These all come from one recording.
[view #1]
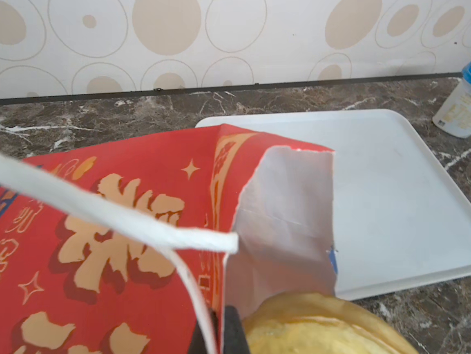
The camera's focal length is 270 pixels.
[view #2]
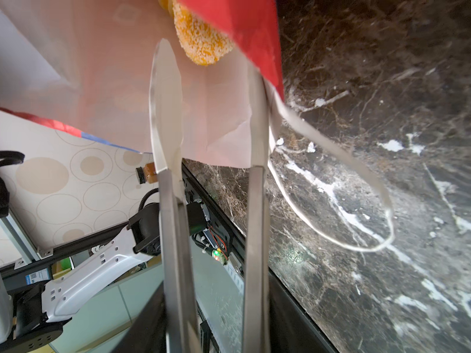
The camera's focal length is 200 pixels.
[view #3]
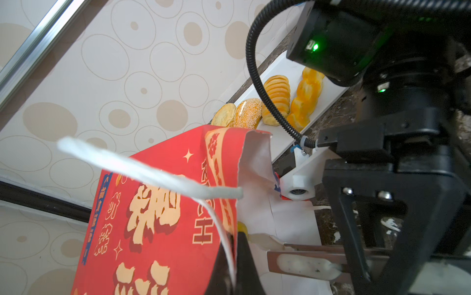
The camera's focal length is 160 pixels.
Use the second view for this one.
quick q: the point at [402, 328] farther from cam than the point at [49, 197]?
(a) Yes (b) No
(b)
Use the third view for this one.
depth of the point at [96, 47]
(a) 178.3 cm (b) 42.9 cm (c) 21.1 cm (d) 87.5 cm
(b)
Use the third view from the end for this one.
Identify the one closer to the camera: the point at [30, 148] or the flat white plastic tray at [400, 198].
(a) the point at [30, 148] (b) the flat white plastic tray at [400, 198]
(a)
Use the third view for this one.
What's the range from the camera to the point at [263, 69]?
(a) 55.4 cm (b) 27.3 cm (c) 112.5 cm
(a)
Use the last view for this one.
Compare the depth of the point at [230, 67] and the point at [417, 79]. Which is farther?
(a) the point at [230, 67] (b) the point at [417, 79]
(a)
